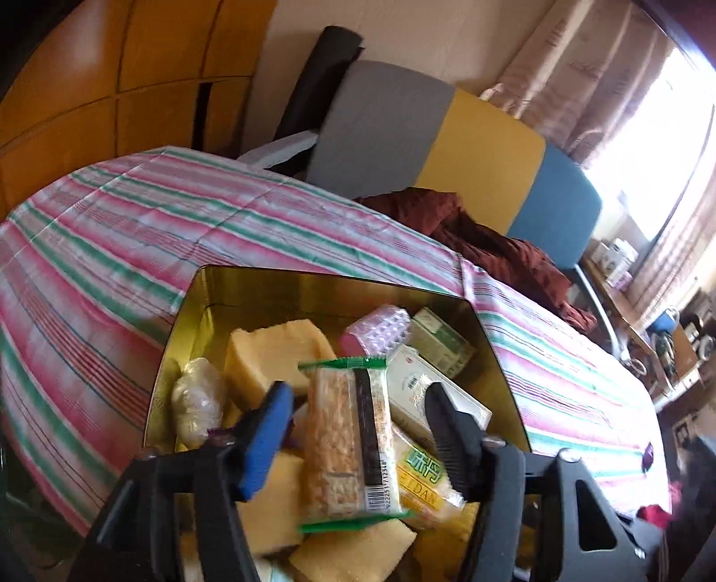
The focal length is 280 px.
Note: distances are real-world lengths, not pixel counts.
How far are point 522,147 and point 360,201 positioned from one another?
2.213ft

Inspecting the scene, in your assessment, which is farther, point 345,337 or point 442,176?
point 442,176

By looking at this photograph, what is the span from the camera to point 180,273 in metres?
0.25

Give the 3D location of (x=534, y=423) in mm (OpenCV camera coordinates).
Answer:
(214, 133, 262)

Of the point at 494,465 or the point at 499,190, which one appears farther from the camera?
the point at 499,190

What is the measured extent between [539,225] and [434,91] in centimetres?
60.5

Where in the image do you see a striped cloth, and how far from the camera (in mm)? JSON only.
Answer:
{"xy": [134, 233], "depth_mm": 268}

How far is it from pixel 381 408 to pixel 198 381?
0.12 metres

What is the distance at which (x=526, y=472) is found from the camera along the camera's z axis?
0.06 meters

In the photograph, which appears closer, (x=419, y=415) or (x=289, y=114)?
(x=419, y=415)

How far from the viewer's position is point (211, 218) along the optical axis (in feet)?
1.08

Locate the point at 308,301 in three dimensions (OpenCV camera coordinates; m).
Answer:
(-0.045, -0.011, 0.254)

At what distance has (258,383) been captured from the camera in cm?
16.0

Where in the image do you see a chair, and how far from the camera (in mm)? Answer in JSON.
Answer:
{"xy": [483, 148], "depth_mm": 729}

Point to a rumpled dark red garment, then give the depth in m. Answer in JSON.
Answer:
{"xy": [483, 233], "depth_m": 0.557}

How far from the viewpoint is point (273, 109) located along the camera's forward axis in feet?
3.21

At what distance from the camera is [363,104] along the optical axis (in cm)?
73.2

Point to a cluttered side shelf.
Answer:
(627, 268)

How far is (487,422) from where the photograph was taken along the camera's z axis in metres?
0.19

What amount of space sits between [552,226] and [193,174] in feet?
3.65

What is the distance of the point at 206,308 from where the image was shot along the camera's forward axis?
229 millimetres
